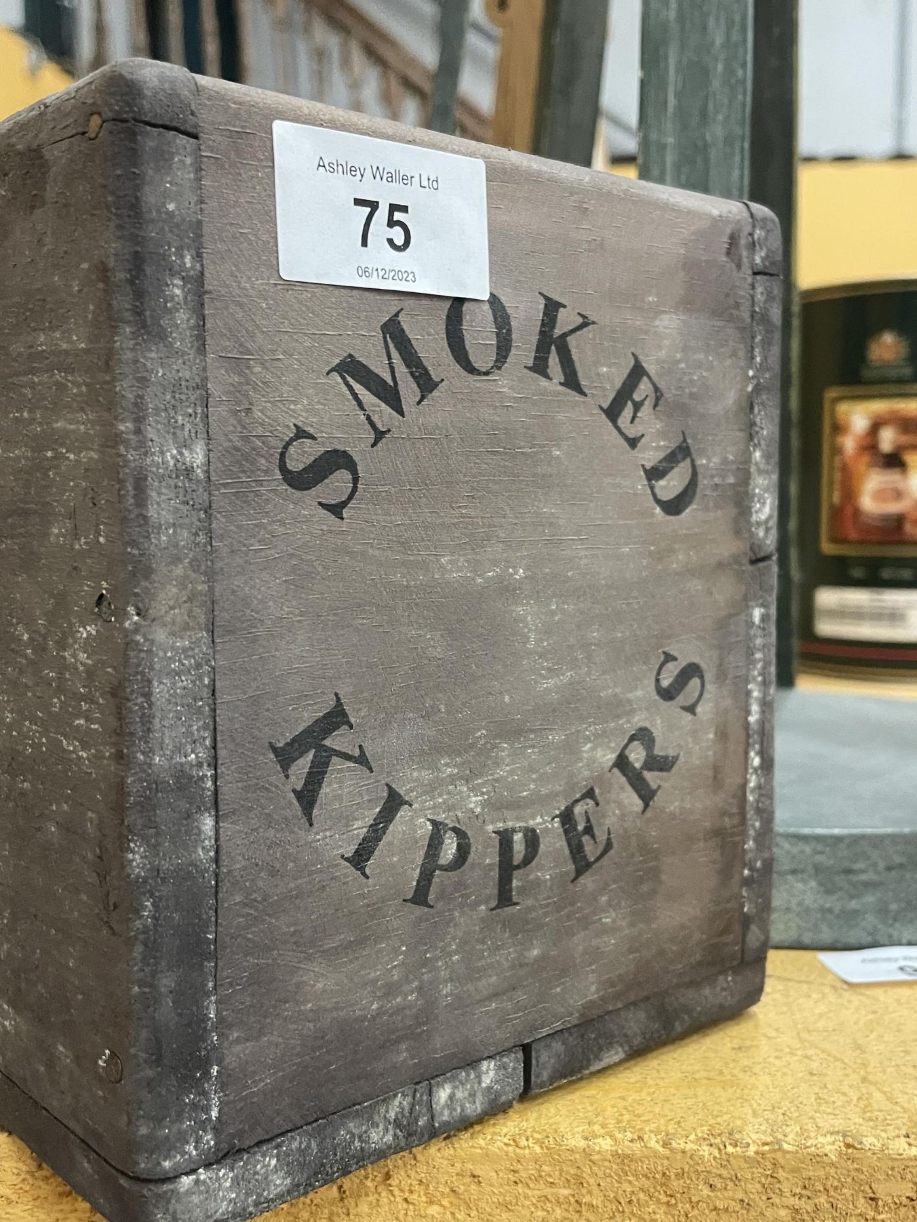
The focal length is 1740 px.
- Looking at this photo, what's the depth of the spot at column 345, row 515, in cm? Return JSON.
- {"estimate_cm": 43.2}
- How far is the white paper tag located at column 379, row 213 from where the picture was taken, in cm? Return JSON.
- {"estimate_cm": 43.5}
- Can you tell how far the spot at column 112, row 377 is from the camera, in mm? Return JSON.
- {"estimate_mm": 399}
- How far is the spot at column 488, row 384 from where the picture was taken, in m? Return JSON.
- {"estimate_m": 0.454}
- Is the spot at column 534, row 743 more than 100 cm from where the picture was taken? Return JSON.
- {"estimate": false}
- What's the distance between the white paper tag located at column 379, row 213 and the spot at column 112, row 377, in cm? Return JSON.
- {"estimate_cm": 8.3}
